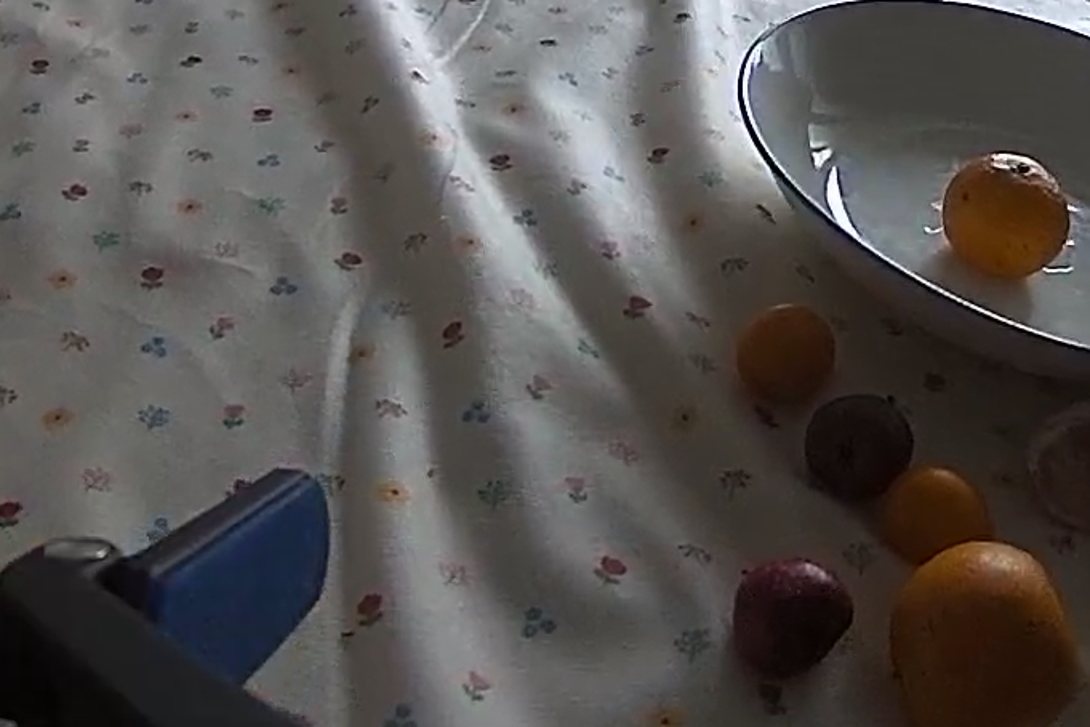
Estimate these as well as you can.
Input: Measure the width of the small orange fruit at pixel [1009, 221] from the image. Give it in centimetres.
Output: I'd estimate 3.9 centimetres.
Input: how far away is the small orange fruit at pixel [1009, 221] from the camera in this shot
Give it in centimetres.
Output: Roughly 35.1 centimetres.
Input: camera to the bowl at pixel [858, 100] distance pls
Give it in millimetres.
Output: 416 millimetres, roughly.
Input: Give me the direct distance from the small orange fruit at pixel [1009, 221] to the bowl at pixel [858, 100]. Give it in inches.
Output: It comes to 3.4 inches.
